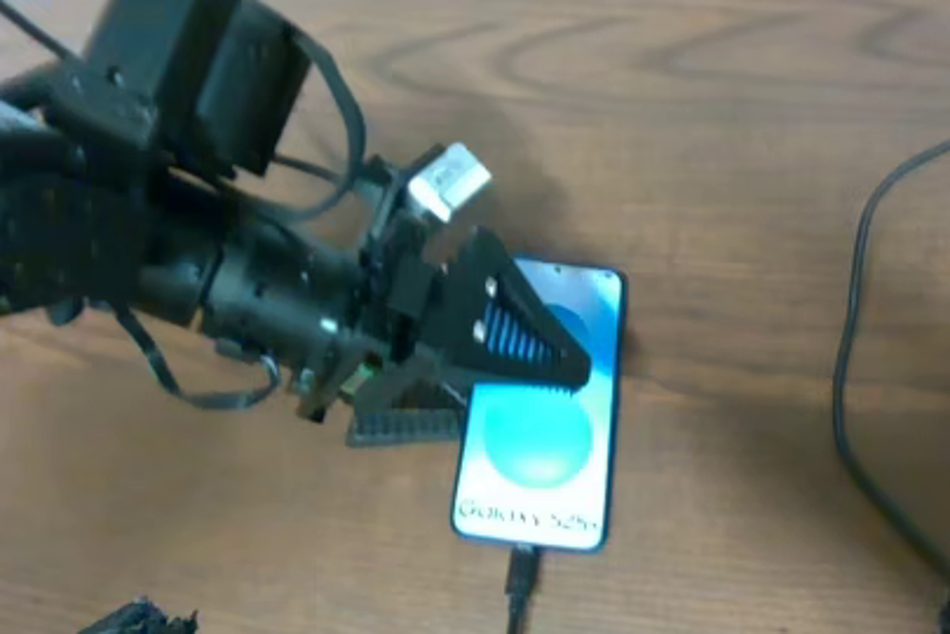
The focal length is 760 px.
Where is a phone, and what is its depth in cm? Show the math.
Position in the image: (538, 433)
Endpoints: (471, 396), (616, 411)
Apparent span = √((616 - 471)² + (411 - 396)²) = 146 px
Real span ≈ 7.6 cm
Distance from the camera = focal length × real span / apparent span = 760 × 7.6 / 146 = 39.6 cm
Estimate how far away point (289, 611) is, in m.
0.383
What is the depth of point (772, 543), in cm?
36.3
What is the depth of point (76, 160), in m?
0.221
